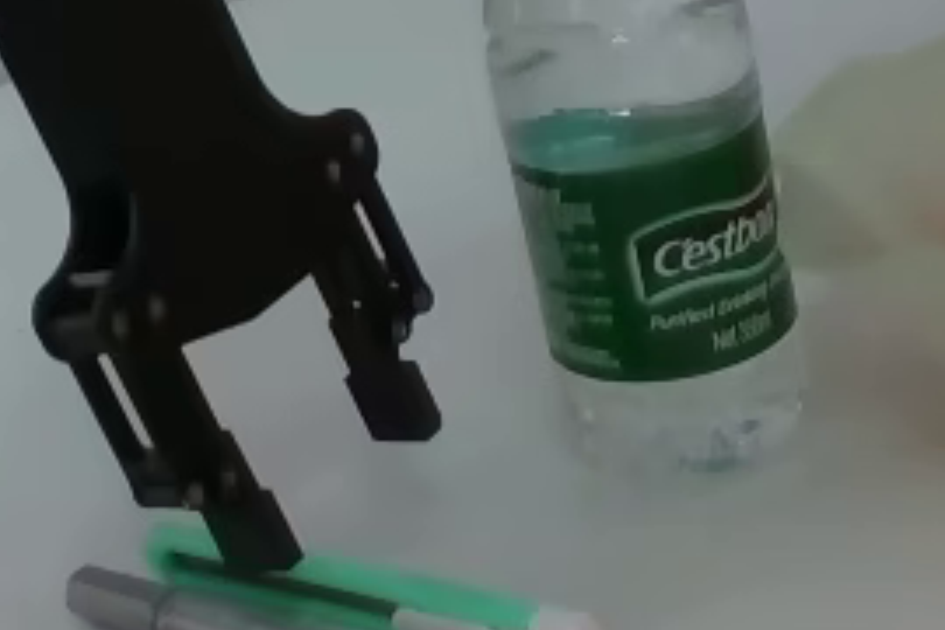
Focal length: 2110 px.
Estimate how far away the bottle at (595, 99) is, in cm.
47.0
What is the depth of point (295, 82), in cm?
87.4
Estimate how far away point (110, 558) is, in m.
0.534
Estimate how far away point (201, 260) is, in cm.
43.2
